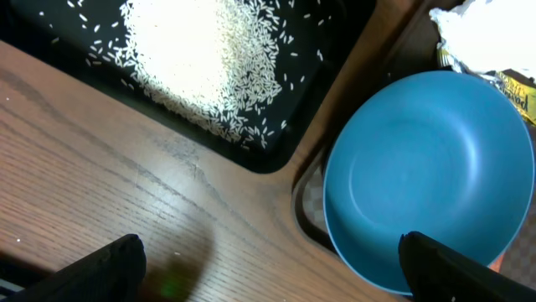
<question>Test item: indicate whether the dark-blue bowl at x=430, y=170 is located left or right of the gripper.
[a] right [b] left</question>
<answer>[a] right</answer>
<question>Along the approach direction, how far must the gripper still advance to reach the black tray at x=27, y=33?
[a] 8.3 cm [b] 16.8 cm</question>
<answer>[b] 16.8 cm</answer>
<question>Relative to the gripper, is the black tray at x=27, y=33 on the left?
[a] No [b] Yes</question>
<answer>[b] Yes</answer>
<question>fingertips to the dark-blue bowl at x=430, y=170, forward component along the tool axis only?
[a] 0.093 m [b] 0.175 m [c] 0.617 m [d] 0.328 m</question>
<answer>[b] 0.175 m</answer>
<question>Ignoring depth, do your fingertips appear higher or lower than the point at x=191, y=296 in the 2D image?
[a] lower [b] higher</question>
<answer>[b] higher</answer>
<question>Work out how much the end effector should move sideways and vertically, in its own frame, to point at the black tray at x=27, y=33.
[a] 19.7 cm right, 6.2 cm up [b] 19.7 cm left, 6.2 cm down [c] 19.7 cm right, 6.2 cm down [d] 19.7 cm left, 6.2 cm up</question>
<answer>[d] 19.7 cm left, 6.2 cm up</answer>
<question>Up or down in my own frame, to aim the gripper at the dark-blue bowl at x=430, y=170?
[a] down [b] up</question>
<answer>[a] down</answer>
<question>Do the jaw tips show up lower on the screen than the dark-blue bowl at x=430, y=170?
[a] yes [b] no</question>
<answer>[a] yes</answer>
